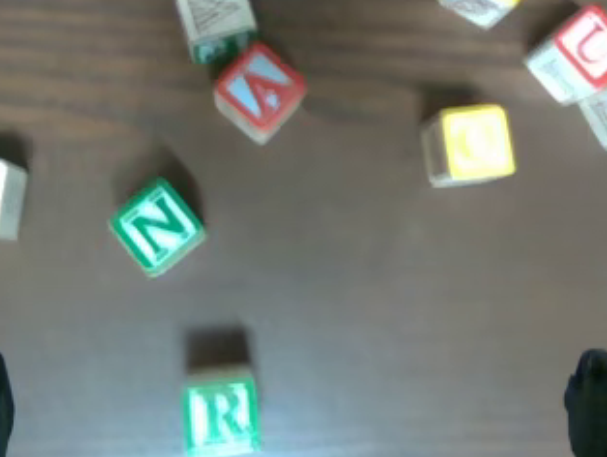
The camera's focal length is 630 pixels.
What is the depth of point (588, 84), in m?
0.288
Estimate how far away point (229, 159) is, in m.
0.296
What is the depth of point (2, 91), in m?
0.291
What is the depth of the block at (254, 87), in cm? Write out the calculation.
Physical span ≈ 3.5 cm
Opposite edges: (228, 65), (289, 118)
Span in the image = √((289 − 228)² + (118 − 65)²) = 81 px
Distance from the camera = focal length × physical span / span in the image = 630 × 3.5 / 81 = 27.2 cm
